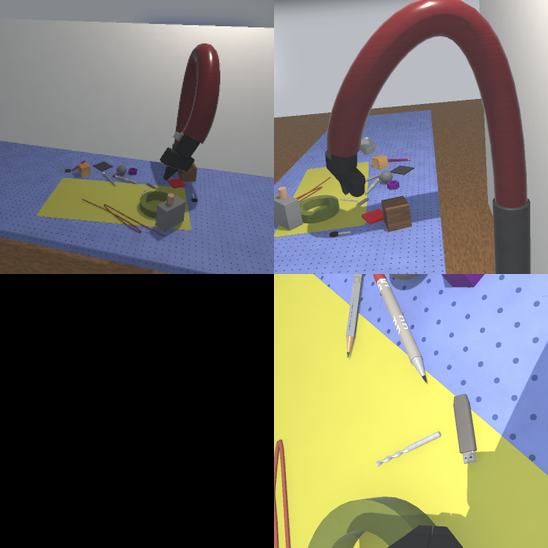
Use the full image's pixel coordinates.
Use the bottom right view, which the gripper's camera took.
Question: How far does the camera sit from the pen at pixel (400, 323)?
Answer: Approximately 9.2 inches

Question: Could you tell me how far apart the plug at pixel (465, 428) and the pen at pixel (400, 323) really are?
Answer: Approximately 3.9 inches

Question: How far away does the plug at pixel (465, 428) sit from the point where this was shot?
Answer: Approximately 7.4 inches

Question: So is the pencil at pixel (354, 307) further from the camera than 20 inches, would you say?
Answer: No

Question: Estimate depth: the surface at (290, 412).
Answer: Approximately 12.2 inches

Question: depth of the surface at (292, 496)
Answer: Approximately 11.3 inches

